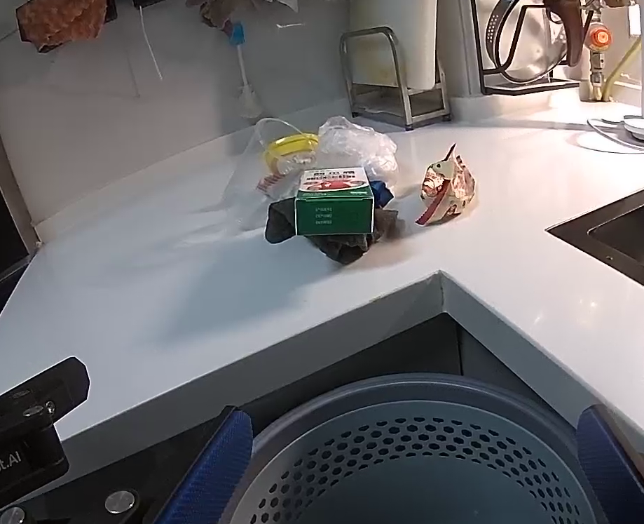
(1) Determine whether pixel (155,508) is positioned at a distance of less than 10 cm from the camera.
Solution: Yes
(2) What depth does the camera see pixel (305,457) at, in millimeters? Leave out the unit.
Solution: 309
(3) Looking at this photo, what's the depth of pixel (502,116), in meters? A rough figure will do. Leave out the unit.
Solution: 0.62
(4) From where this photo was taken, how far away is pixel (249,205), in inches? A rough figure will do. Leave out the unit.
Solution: 20
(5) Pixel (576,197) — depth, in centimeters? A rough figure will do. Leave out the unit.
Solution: 34
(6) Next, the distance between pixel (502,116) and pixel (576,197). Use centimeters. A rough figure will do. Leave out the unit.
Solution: 34
